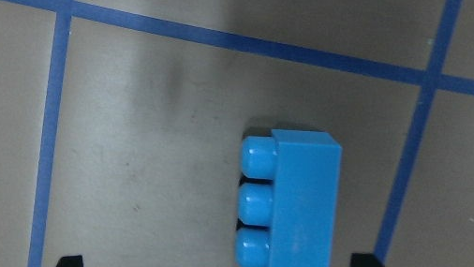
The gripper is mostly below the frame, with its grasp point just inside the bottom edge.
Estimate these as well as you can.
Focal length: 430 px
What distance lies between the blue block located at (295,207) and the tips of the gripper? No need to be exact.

10 centimetres

